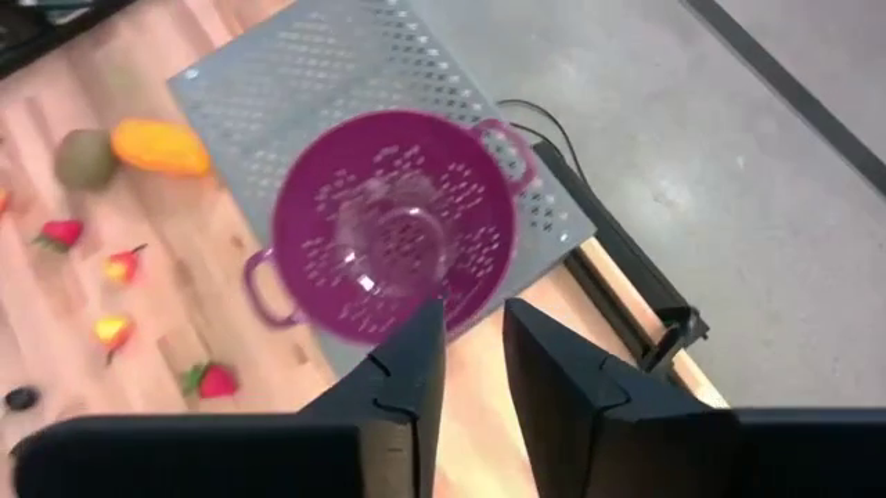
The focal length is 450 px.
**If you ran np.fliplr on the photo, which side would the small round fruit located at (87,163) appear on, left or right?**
right

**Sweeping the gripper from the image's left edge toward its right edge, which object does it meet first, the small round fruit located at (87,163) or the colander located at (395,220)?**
the small round fruit

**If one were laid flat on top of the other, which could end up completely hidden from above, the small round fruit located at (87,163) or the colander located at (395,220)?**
the small round fruit

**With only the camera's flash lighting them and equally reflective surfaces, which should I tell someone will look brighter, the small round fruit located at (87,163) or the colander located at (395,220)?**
the colander

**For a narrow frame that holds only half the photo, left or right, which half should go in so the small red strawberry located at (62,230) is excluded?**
right

